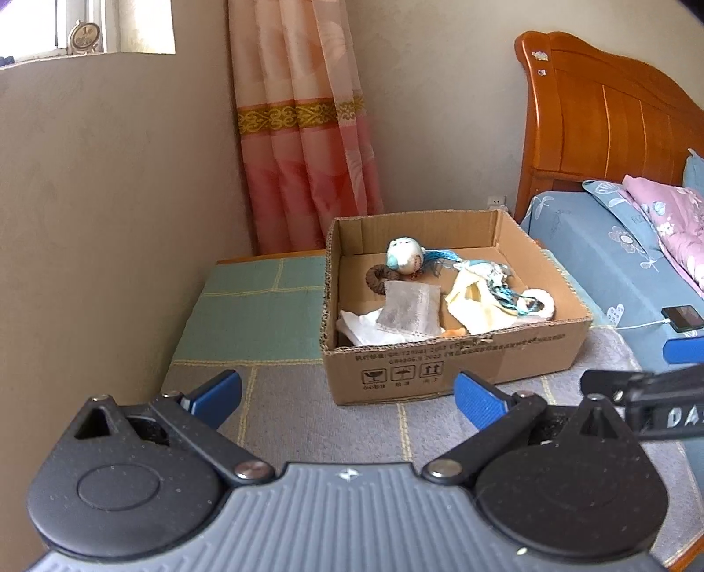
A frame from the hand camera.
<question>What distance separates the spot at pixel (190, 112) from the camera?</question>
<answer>Looks like 438 mm.</answer>
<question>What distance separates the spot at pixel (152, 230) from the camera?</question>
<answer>Looks like 352 mm.</answer>
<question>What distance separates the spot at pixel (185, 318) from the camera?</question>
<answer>Looks like 417 mm.</answer>
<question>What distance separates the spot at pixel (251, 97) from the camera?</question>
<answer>Looks like 619 mm.</answer>
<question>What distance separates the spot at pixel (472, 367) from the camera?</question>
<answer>Looks like 266 mm.</answer>
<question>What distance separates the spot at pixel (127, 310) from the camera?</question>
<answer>Looks like 292 mm.</answer>
